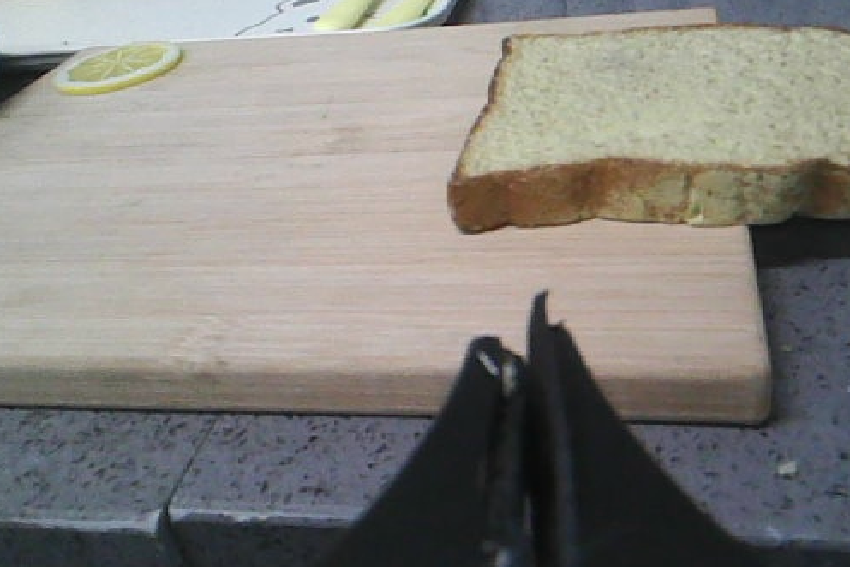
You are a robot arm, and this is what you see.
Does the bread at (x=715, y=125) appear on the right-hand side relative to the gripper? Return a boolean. True
